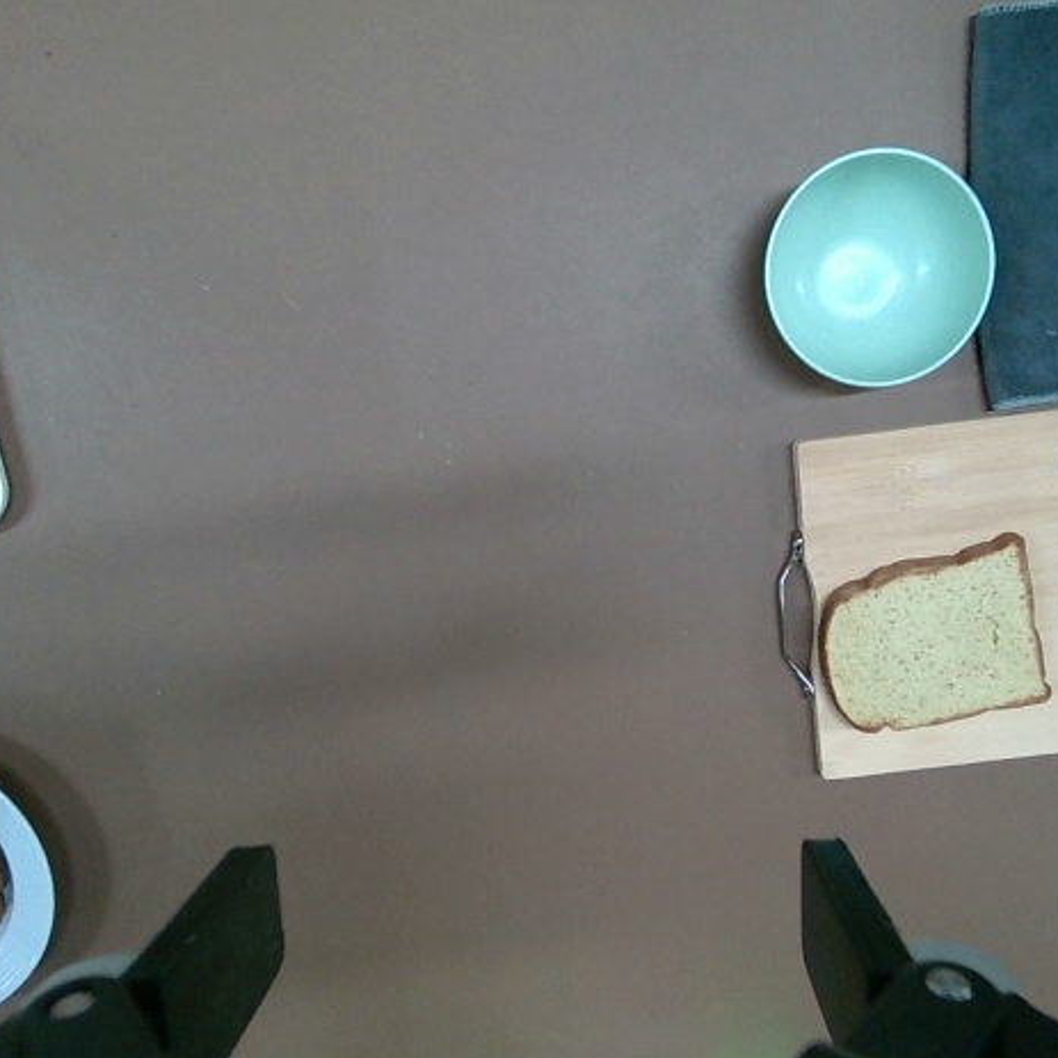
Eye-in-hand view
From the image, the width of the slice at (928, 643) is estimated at 14.8 cm.
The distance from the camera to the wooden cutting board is 57.6 cm.
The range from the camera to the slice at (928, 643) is 58.2 cm.
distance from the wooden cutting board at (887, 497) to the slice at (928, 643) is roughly 10.1 cm
